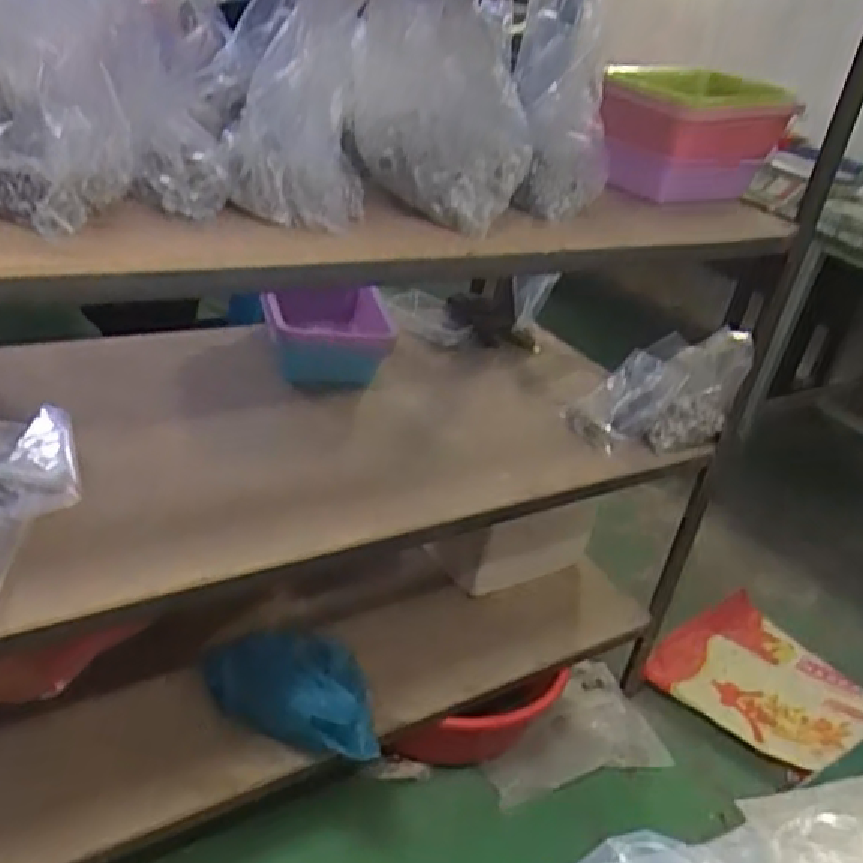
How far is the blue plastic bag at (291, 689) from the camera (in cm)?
126.8
